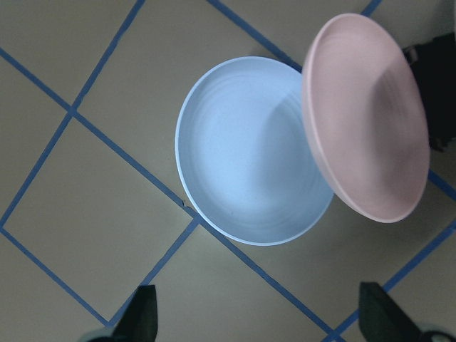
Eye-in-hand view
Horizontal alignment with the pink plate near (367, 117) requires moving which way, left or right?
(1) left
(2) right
2

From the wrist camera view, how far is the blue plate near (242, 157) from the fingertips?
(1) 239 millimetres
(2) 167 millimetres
1

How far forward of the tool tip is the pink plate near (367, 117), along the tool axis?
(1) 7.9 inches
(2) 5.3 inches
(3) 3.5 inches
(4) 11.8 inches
1

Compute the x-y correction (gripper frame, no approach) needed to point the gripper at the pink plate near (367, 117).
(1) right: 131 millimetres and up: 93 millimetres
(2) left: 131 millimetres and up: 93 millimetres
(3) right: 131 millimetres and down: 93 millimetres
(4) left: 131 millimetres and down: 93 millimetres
1

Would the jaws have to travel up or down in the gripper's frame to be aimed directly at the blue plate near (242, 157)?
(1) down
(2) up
2

